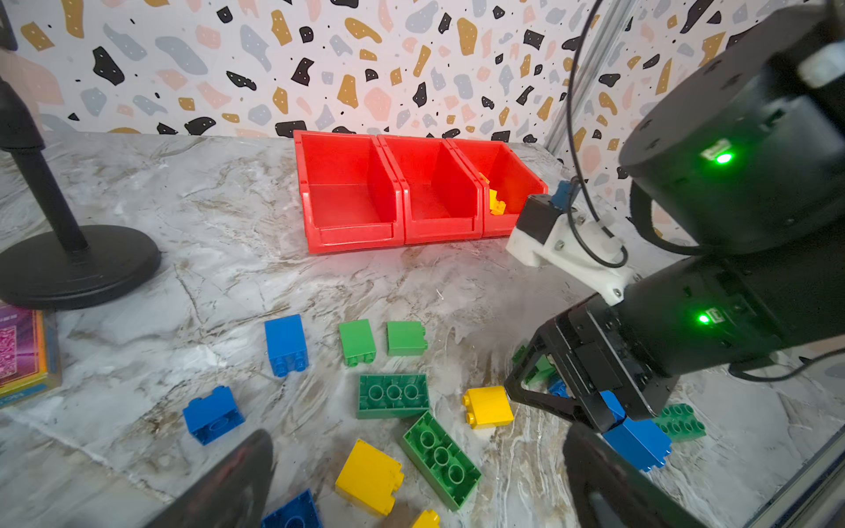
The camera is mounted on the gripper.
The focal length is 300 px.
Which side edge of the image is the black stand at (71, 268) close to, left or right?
Left

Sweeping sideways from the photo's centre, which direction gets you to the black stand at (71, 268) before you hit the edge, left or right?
Left

